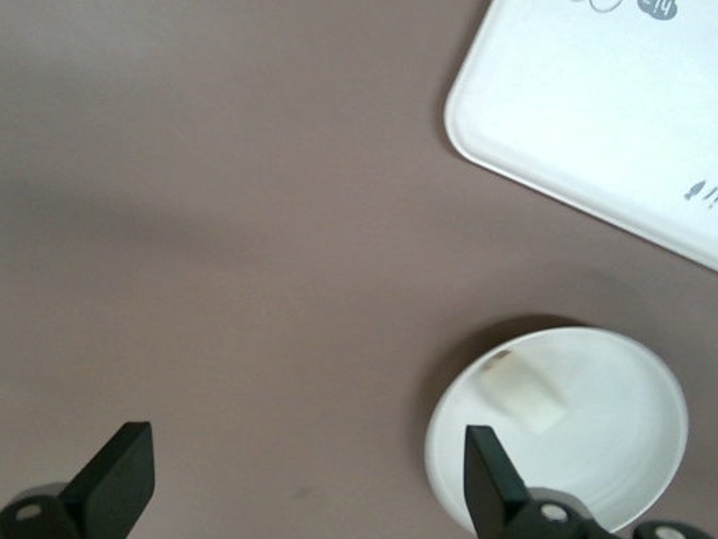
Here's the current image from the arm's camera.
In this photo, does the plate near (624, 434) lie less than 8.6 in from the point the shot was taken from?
no
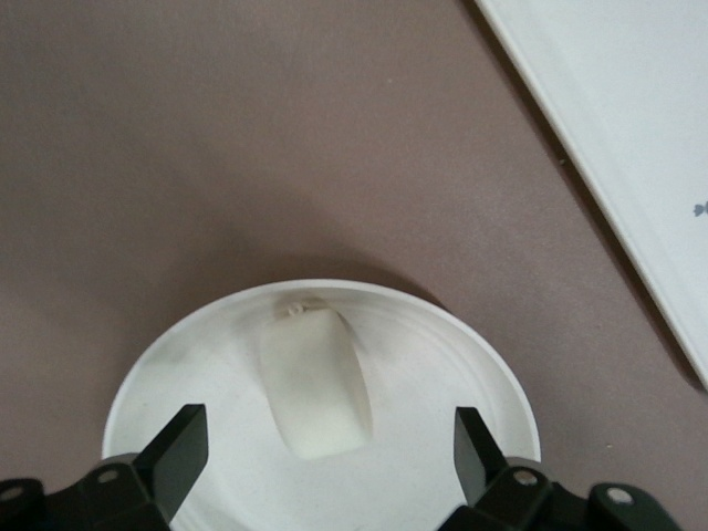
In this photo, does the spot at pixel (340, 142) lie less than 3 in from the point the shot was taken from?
no
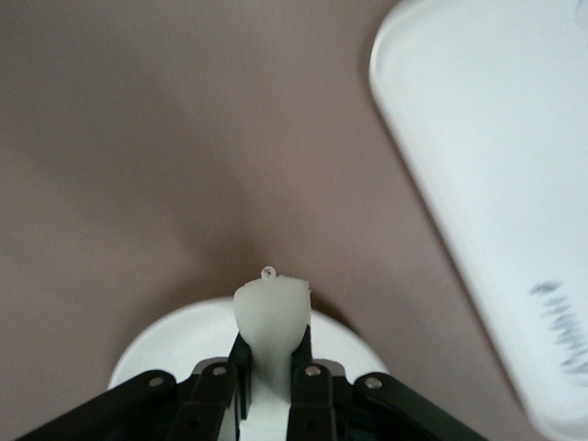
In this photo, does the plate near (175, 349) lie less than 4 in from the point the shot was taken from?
no
